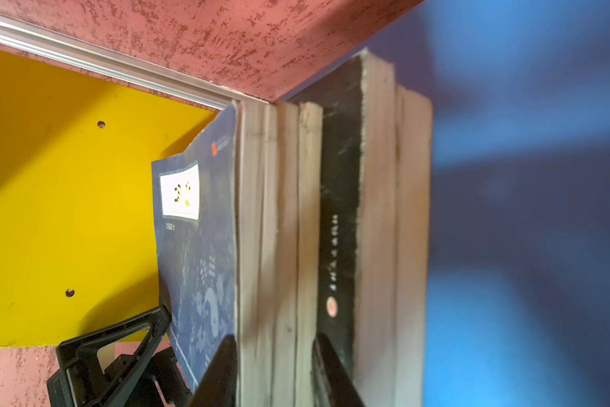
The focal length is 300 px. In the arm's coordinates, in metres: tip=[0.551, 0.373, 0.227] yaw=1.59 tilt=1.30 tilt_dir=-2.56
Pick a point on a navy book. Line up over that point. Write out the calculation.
Navy book: pixel (195, 176)
Going straight down, the gripper lands at: (407, 352)
Gap right in the image ≈ -0.046 m
Gap up in the image ≈ 0.078 m
Image right, in the arm's axes = (cos(yaw), sin(yaw)) = (cos(1.59), sin(1.59)) = (-0.019, 1.000)
Image up, in the arm's axes = (-sin(yaw), cos(yaw)) = (-1.000, -0.019)
Move = gap right × image right + gap up × image up = -0.046 × (-0.019, 1.000) + 0.078 × (-1.000, -0.019) = (-0.077, -0.047) m
Goal = tip + move = (0.551, 0.373) + (-0.077, -0.047) = (0.474, 0.326) m
Length of the move = √((-0.077)² + (-0.047)²) = 0.090 m
Lined up before moving (within 0.02 m)? 0.090 ≥ 0.02, so no
